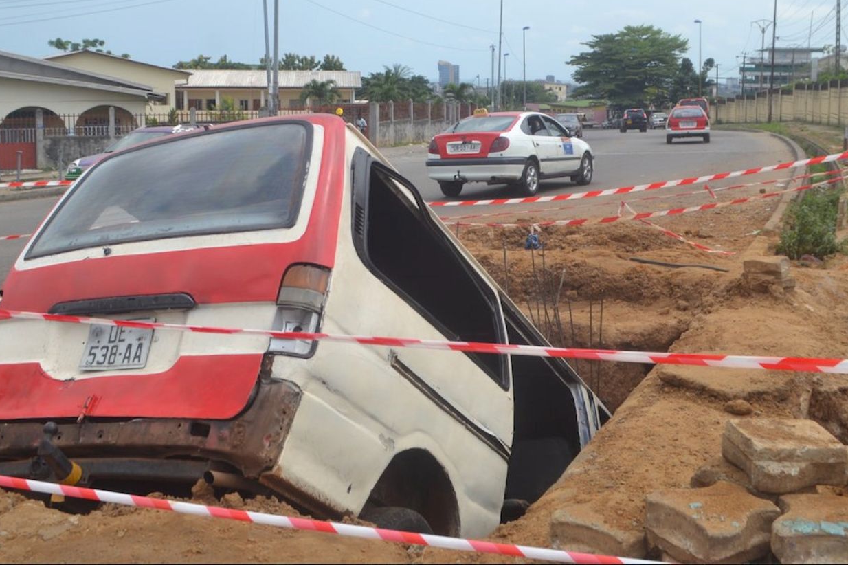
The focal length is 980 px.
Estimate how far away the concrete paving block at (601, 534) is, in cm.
307.2
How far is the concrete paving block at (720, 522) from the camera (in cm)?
288.1
